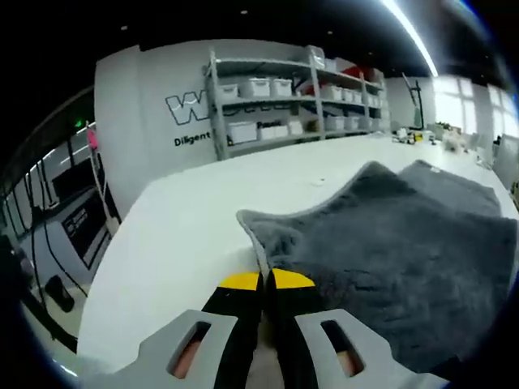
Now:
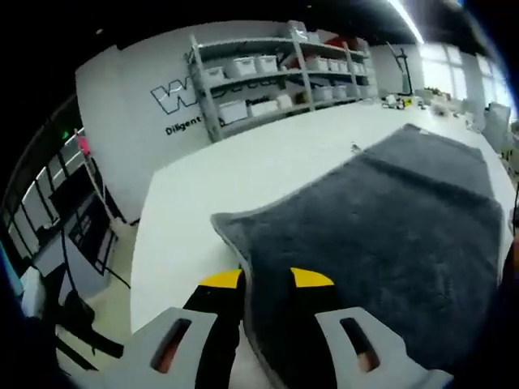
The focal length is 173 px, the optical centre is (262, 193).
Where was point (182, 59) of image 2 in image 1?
[199, 71]
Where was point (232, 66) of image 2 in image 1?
[247, 85]
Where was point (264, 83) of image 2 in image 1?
[277, 107]
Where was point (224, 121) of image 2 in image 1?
[232, 140]
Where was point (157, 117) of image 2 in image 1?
[168, 126]
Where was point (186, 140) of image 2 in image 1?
[192, 154]
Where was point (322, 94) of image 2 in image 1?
[334, 124]
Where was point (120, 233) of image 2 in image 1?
[113, 233]
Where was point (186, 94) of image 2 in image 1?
[199, 108]
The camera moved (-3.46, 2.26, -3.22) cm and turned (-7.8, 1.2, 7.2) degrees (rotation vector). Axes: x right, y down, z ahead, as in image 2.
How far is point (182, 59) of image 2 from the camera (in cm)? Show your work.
Same point in image 1: (199, 71)
Lens distortion: too large to triangulate
Estimated depth ~ 169.0 cm
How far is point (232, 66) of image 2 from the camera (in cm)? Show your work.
Same point in image 1: (247, 85)
Lens distortion: too large to triangulate
Estimated depth ~ 163.9 cm
